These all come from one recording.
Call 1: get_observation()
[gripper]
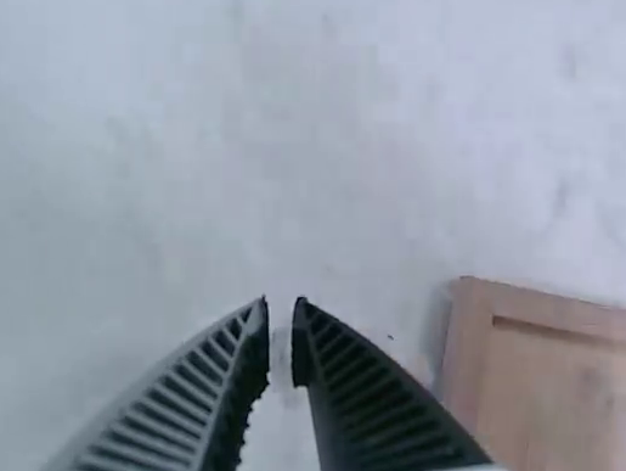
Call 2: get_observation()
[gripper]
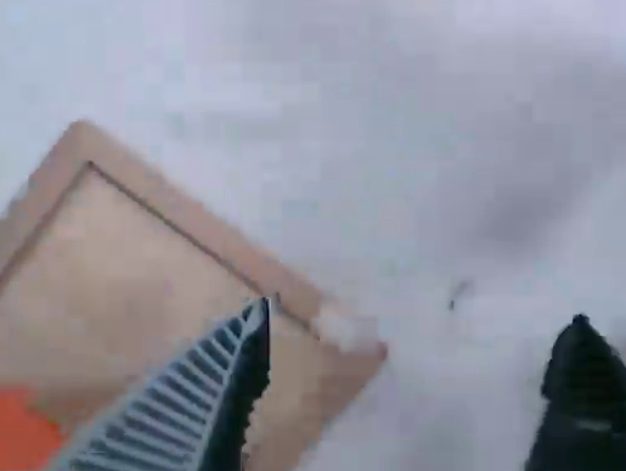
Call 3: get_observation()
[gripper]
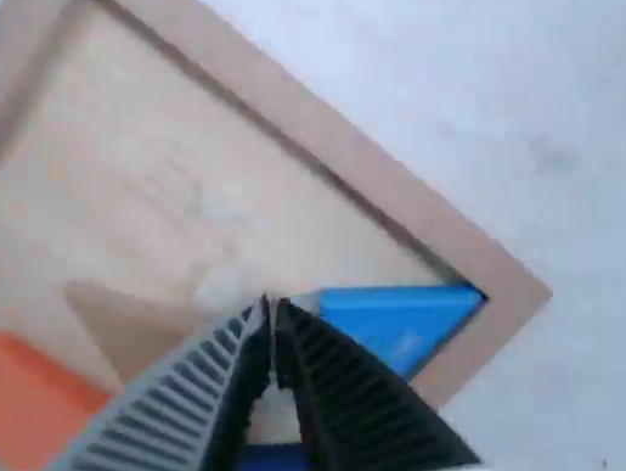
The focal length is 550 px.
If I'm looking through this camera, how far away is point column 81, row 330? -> approx. 131 mm
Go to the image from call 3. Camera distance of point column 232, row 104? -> approx. 116 mm
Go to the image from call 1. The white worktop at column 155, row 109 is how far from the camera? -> approx. 163 mm
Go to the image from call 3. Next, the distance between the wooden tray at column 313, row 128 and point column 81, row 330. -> approx. 73 mm
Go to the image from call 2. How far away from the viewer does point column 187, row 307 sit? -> approx. 179 mm
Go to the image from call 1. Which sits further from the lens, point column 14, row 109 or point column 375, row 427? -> point column 14, row 109
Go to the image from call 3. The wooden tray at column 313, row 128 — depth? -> approx. 116 mm
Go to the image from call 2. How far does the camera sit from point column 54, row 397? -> approx. 181 mm
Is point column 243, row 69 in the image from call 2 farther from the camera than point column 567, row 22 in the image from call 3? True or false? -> true
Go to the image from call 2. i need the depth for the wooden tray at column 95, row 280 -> approx. 176 mm
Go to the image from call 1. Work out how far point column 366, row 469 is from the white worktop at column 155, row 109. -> approx. 121 mm
